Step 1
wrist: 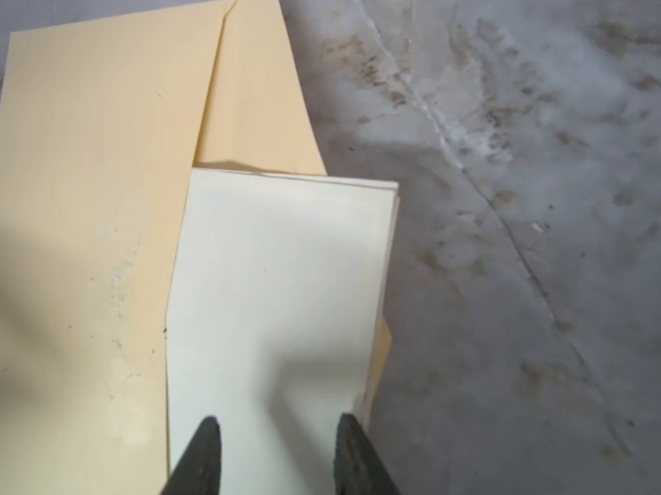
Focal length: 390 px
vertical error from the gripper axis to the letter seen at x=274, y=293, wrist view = 1.8 cm up
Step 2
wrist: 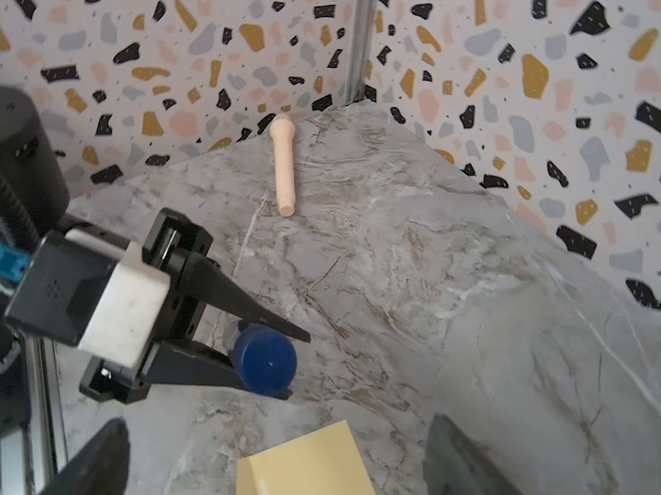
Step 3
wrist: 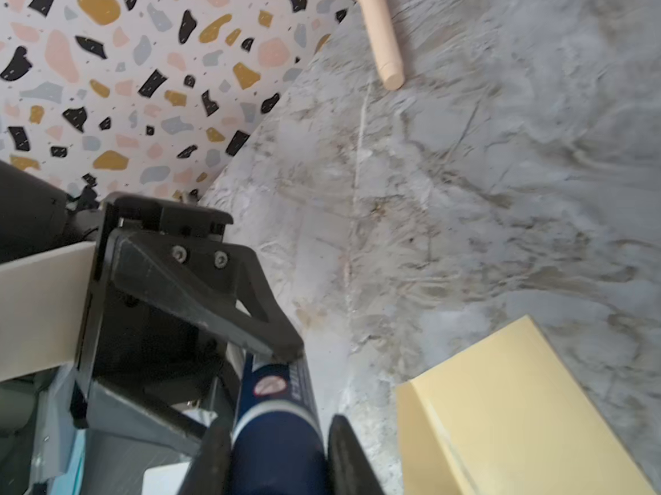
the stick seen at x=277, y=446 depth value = 8.1 cm
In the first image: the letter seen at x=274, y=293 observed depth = 11.3 cm
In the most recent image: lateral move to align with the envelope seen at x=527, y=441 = 17.9 cm to the right
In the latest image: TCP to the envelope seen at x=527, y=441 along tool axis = 11.3 cm
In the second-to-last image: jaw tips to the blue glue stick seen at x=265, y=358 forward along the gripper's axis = 5.9 cm
